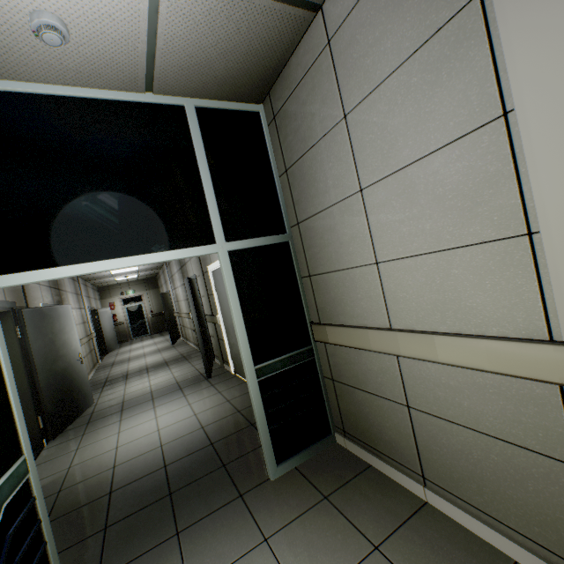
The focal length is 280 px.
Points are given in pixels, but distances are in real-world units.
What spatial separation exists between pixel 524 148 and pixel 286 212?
1840 mm

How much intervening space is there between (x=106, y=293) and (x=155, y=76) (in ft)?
53.6

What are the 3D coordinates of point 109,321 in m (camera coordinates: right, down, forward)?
(-8.19, 1.86, 13.40)

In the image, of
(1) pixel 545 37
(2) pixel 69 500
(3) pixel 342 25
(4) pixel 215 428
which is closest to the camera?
(1) pixel 545 37

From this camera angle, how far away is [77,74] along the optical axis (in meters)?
1.89

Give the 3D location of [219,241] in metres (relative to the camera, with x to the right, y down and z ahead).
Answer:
(-0.52, -0.34, 2.36)

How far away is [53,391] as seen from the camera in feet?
14.7

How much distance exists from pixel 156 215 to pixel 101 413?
15.1 ft

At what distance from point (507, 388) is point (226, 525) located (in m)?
2.06

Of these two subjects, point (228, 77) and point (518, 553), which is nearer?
point (518, 553)

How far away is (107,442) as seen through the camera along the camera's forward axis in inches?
150

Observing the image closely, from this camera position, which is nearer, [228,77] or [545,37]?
[545,37]

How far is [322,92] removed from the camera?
6.42 feet

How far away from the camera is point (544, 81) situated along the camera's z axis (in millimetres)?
994

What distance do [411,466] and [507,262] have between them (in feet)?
5.12

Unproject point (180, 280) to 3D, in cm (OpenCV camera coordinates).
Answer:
(-332, -4, 921)

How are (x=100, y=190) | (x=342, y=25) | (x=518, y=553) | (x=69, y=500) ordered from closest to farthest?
1. (x=518, y=553)
2. (x=342, y=25)
3. (x=100, y=190)
4. (x=69, y=500)

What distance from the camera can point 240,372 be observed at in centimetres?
520

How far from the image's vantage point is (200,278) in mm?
6383

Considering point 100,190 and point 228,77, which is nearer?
point 100,190

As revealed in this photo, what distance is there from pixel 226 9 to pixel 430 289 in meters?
2.02

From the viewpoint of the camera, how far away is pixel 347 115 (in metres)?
1.81

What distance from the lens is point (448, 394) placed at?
62.7 inches
